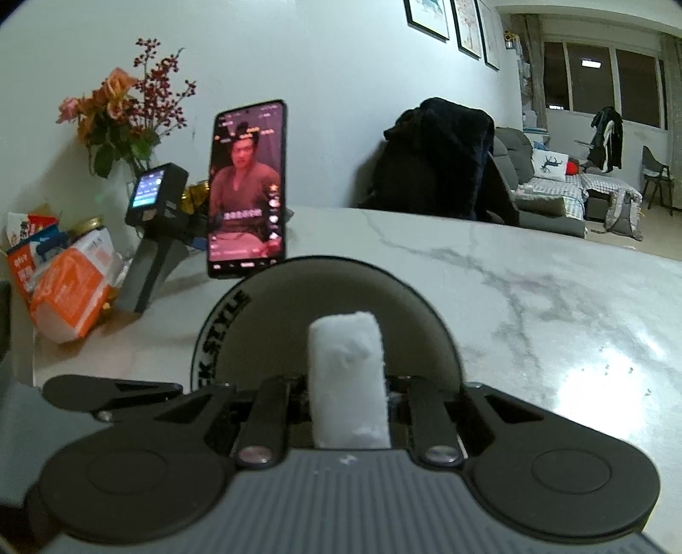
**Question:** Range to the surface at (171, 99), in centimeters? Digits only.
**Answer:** 46.2

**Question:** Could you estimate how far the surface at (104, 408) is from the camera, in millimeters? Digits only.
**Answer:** 108

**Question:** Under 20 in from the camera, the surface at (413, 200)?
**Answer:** No.

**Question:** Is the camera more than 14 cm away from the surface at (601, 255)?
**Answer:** Yes.

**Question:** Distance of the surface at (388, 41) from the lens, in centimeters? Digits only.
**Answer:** 110.4

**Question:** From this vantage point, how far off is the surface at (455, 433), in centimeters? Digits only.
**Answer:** 6.2

